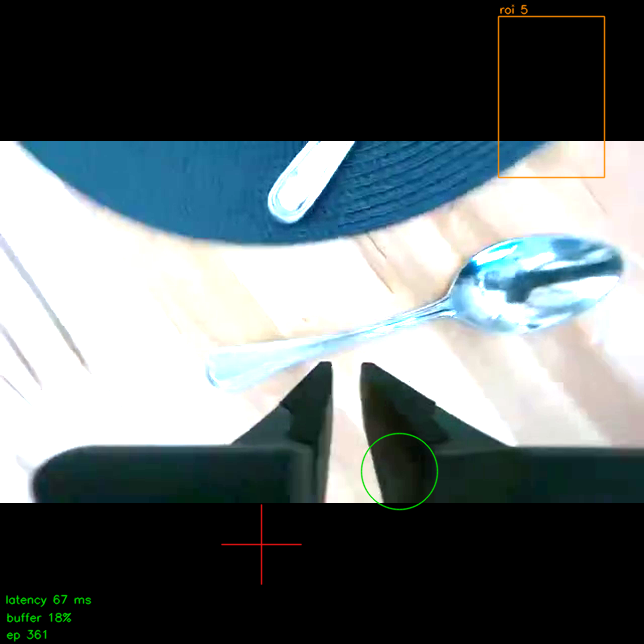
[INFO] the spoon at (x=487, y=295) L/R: Right.
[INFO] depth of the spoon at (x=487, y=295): 14.4 cm.
